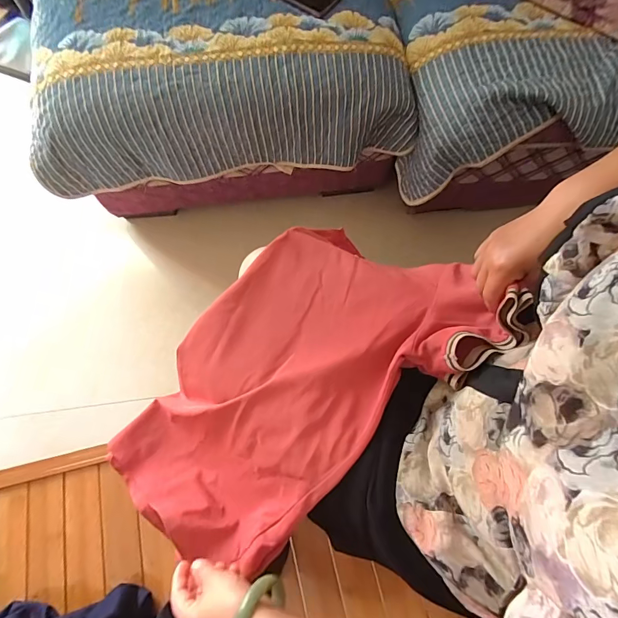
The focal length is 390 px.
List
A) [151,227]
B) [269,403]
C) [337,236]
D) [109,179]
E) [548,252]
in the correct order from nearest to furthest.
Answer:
1. [548,252]
2. [269,403]
3. [337,236]
4. [109,179]
5. [151,227]

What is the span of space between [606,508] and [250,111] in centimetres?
74.2

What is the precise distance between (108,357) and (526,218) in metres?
0.902

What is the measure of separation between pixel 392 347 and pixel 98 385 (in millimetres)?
744

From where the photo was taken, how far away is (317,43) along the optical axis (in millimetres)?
697

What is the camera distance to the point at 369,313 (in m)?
0.472

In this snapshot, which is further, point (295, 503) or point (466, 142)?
point (466, 142)

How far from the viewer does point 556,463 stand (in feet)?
0.720

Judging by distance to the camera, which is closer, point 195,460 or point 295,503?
point 295,503

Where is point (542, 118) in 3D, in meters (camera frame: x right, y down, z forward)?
(0.417, -0.341, 0.697)

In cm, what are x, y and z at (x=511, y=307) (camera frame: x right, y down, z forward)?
(20.3, -0.2, 39.1)

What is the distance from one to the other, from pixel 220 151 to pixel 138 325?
0.473m

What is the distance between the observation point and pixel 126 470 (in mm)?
531

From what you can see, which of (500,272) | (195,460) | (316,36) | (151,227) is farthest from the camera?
(151,227)

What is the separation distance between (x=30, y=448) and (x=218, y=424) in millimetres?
654

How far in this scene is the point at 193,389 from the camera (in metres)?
0.498

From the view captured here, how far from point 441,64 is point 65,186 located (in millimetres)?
769

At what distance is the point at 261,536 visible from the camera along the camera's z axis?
17.86 inches

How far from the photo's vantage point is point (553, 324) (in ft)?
0.815

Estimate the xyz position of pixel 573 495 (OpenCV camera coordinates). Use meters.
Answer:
(0.138, 0.097, 0.203)

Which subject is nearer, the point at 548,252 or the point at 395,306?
the point at 548,252

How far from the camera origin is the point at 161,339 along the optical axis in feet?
3.196

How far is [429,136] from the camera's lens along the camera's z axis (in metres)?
0.762
